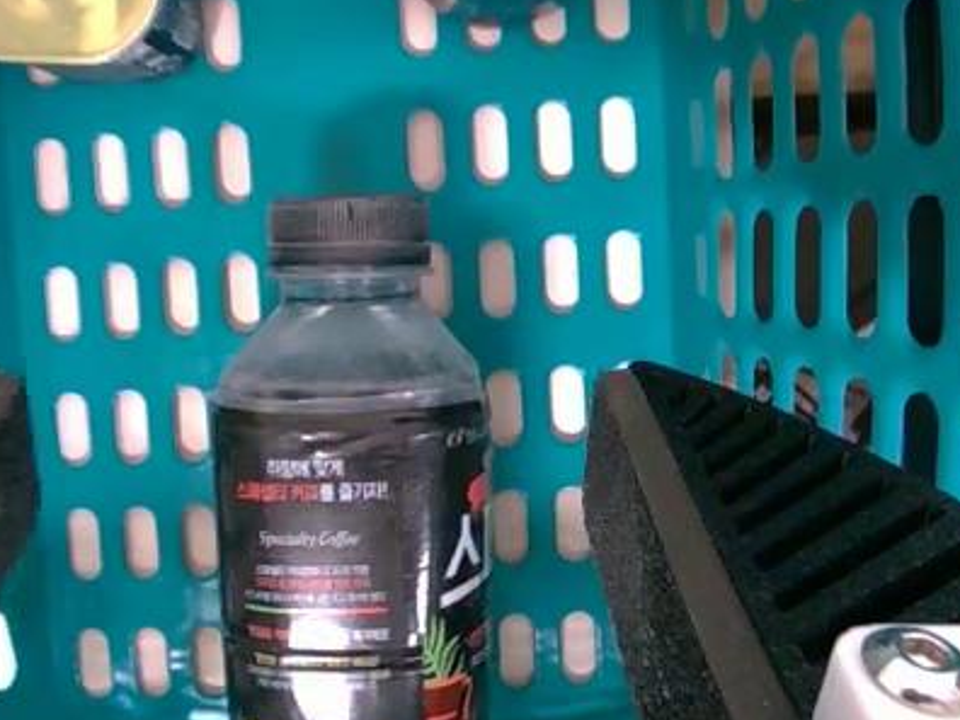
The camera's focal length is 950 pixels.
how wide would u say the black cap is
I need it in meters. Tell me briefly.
roughly 0.015 metres
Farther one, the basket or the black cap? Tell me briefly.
The black cap is further away.
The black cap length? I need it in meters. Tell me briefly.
Around 0.037 metres, longest side.
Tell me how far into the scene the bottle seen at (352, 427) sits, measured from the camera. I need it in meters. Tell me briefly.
Roughly 0.205 metres.
